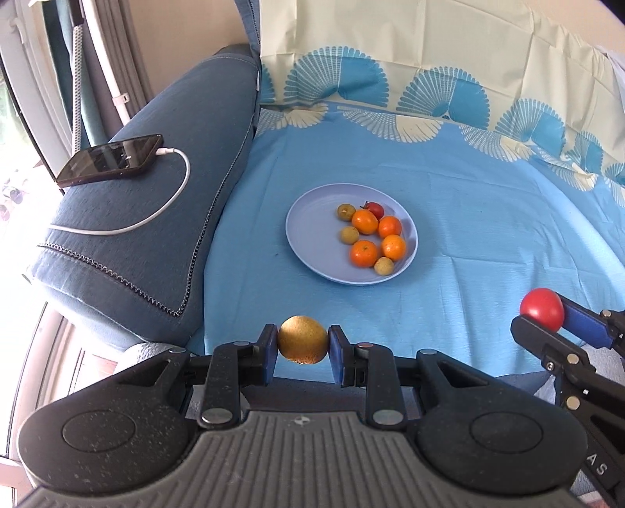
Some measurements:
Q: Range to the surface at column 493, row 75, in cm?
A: 52.7 centimeters
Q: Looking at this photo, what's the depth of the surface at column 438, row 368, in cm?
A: 8.2 centimeters
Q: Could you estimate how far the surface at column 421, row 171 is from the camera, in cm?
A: 54.5 centimeters
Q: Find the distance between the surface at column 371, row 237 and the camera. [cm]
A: 43.5 centimeters
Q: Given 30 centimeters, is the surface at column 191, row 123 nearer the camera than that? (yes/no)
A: no
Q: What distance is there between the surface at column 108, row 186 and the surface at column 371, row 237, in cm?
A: 37.4 centimeters
